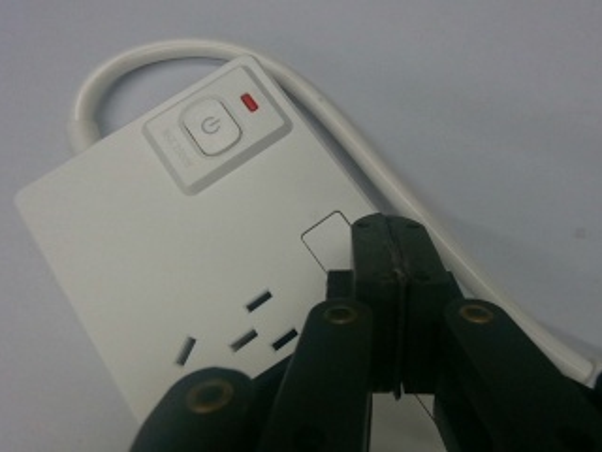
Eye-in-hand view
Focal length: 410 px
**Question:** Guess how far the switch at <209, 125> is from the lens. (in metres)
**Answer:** 0.12 metres

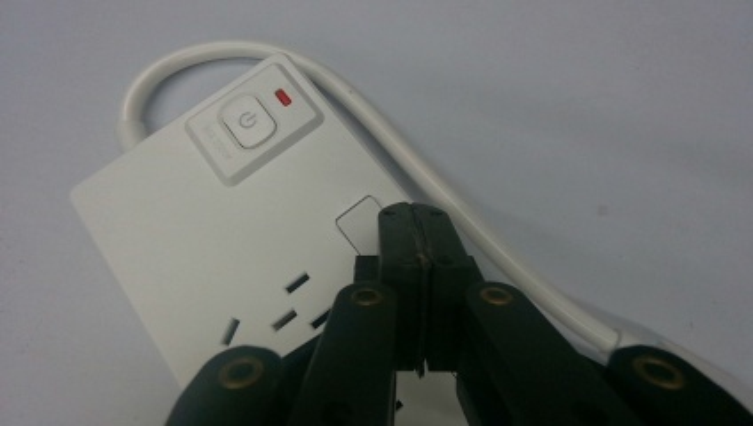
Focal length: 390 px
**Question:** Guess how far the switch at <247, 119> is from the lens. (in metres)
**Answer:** 0.12 metres

